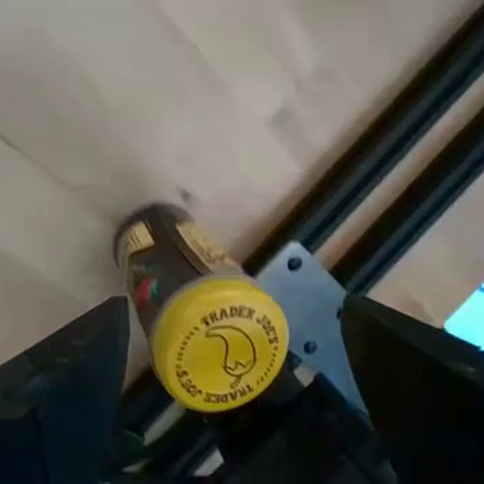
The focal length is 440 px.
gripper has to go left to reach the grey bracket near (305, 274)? no
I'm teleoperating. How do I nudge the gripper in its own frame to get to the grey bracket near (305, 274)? 57 millimetres to the right, 53 millimetres down, 140 millimetres forward
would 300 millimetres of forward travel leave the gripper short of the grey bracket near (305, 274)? no
